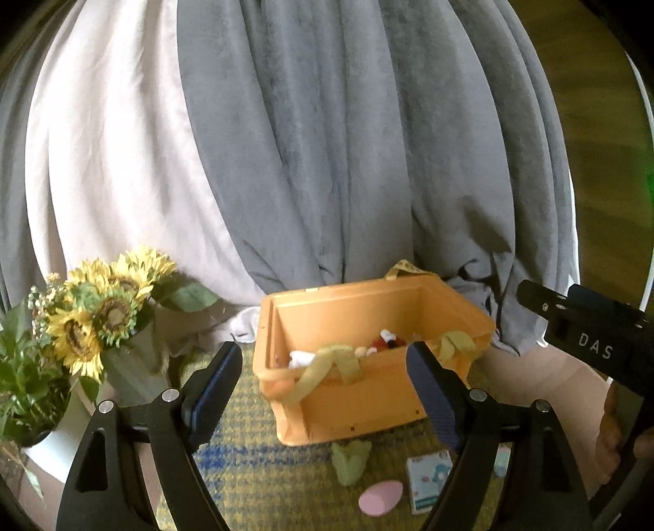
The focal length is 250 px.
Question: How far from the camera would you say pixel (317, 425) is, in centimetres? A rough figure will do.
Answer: 28

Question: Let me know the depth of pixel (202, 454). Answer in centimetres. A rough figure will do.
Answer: 25

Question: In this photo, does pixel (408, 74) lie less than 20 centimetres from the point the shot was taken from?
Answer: No

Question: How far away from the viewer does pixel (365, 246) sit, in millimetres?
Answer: 410

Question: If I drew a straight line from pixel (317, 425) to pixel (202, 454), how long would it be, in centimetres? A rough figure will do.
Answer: 17

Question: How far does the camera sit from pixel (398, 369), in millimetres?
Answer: 252

